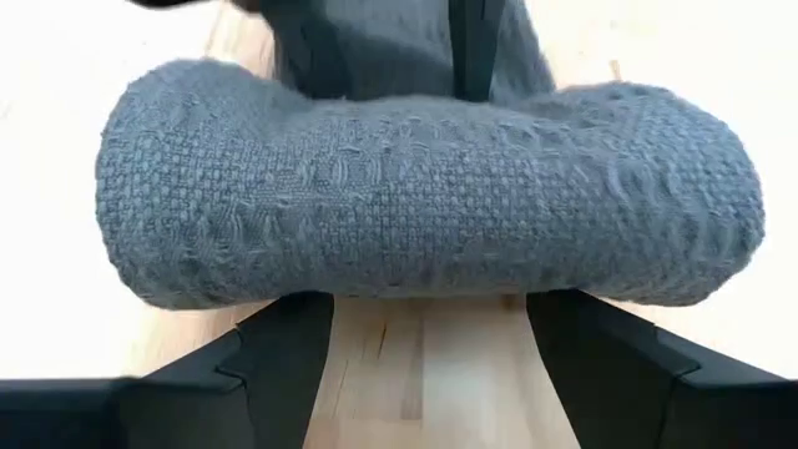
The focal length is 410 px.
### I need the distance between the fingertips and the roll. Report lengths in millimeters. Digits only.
49

